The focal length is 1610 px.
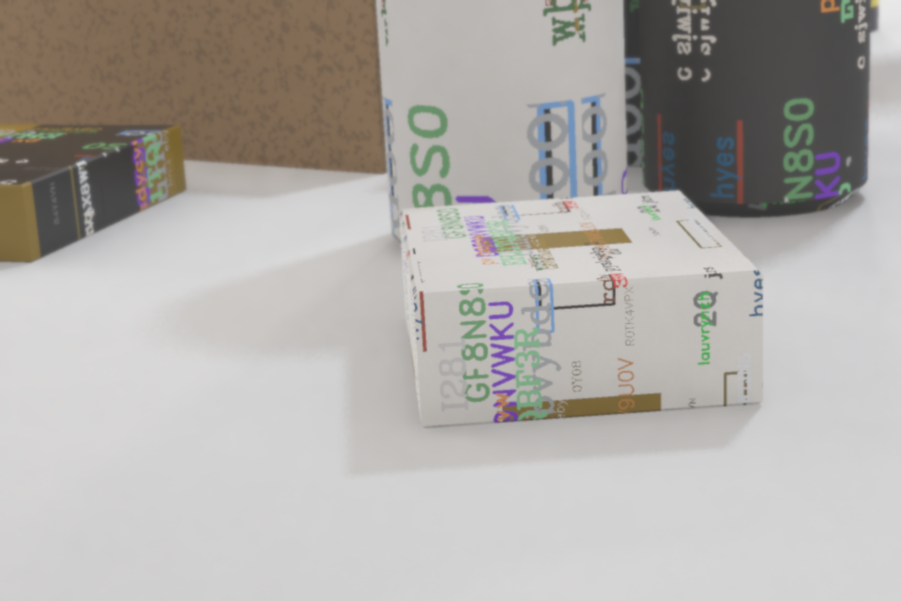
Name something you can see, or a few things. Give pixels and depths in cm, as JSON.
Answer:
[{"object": "box", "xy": [577, 310], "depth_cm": 33.8}]

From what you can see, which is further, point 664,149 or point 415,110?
point 664,149

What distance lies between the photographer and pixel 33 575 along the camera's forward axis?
0.283m

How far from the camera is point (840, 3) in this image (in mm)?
495

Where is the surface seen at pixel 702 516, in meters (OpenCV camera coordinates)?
(0.046, 0.039, 0.292)

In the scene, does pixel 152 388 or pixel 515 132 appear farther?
pixel 515 132

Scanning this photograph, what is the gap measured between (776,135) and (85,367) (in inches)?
8.94

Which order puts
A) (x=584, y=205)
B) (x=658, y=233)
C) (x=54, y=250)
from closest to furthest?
(x=658, y=233)
(x=584, y=205)
(x=54, y=250)

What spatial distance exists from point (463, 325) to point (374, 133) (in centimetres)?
28.3

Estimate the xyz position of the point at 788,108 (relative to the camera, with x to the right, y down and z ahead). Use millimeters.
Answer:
(105, -59, 498)

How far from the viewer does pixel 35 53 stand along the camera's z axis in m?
0.694

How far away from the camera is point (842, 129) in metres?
0.507

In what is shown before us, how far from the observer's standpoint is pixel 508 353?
0.340 metres

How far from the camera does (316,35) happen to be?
0.613 meters

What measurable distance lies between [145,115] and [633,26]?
8.36 inches

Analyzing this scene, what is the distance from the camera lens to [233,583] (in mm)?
276

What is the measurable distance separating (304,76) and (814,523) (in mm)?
377

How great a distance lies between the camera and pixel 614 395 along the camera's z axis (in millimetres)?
344
